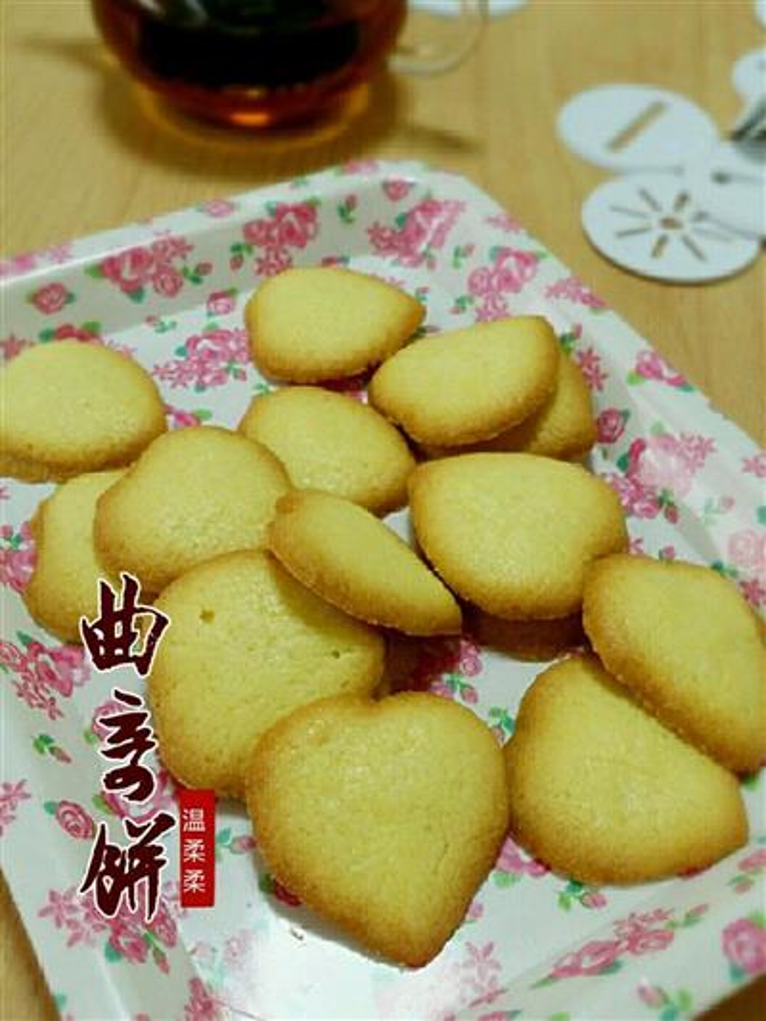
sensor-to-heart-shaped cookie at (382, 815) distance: 312 mm.
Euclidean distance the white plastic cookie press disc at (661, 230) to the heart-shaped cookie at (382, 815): 234 mm.
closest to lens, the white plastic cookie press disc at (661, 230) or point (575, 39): The white plastic cookie press disc at (661, 230).
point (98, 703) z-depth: 347 mm.
